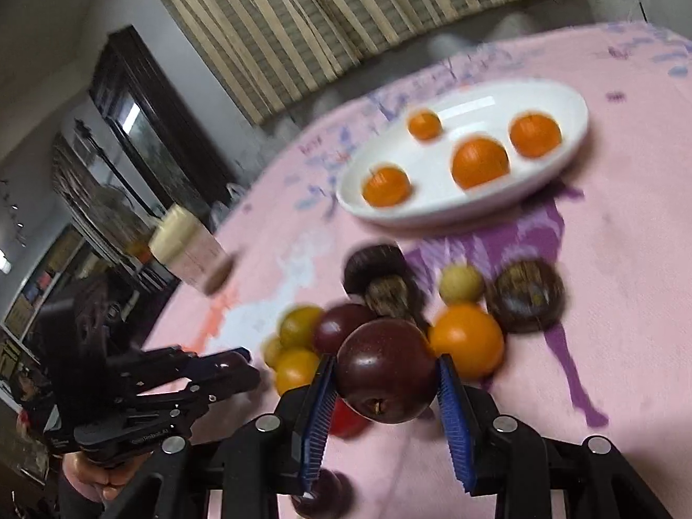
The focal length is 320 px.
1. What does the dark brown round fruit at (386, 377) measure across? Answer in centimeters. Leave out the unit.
3.5
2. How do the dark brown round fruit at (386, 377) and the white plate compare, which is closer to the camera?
dark brown round fruit
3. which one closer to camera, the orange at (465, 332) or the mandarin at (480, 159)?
orange
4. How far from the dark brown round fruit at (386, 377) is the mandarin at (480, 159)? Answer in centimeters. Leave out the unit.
16.6
